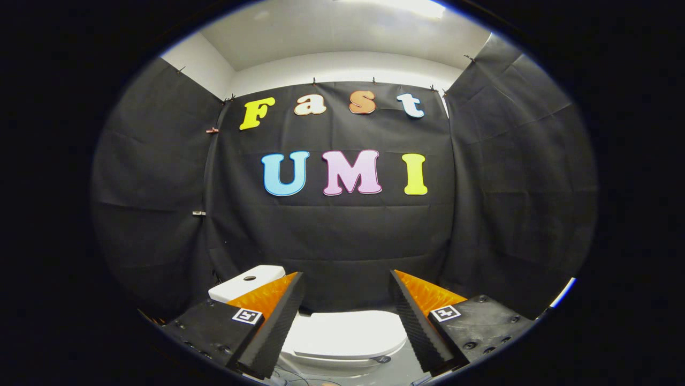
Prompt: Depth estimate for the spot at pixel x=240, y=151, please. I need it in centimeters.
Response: about 105.7 cm

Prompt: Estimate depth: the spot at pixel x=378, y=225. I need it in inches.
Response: about 39.9 in

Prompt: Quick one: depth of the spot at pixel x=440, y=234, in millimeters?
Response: about 1039 mm

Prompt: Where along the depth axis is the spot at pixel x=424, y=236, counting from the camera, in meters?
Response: about 1.028 m

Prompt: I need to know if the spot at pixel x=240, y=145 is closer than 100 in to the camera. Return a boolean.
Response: true

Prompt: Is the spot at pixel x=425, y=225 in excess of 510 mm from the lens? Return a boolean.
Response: true

